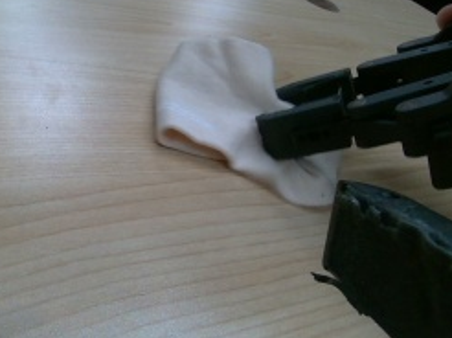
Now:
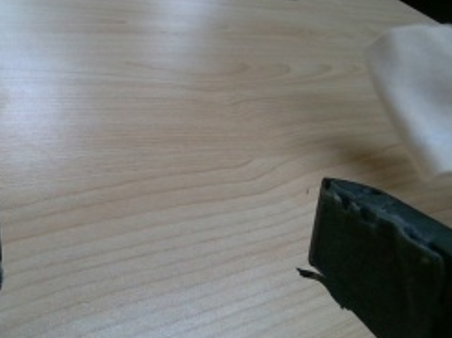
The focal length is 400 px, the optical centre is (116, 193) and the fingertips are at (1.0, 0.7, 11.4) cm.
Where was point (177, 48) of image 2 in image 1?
[220, 52]
